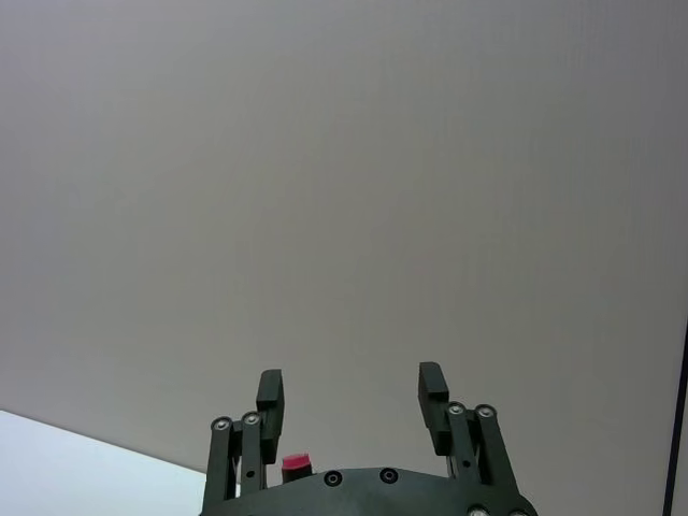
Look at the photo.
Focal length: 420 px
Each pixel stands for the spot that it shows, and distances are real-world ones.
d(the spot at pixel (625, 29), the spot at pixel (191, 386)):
438 millimetres.
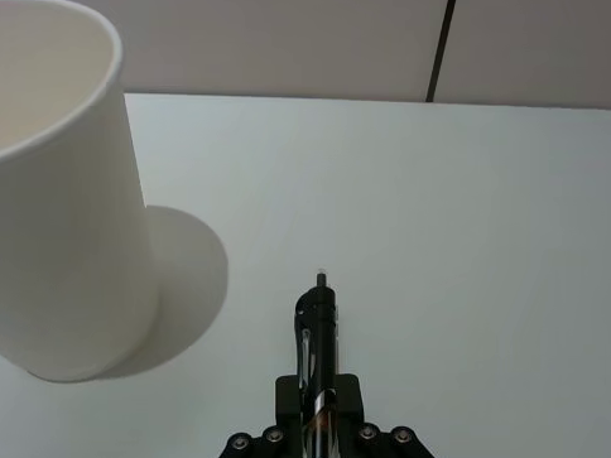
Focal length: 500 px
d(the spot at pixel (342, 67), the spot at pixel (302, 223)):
107 millimetres.
